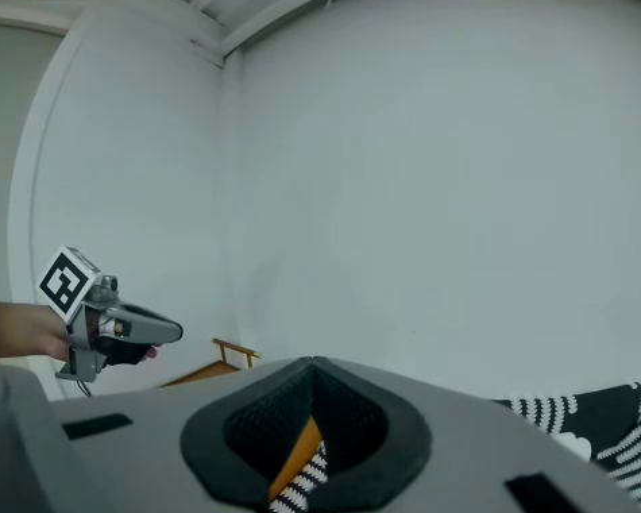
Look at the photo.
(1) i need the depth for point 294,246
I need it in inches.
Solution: about 34.3 inches
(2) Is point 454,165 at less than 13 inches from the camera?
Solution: no
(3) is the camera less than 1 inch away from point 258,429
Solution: no
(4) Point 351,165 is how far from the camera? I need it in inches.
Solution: about 29.5 inches
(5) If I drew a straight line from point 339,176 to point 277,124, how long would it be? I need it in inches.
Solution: about 17.6 inches
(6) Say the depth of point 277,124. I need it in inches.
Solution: about 34.9 inches
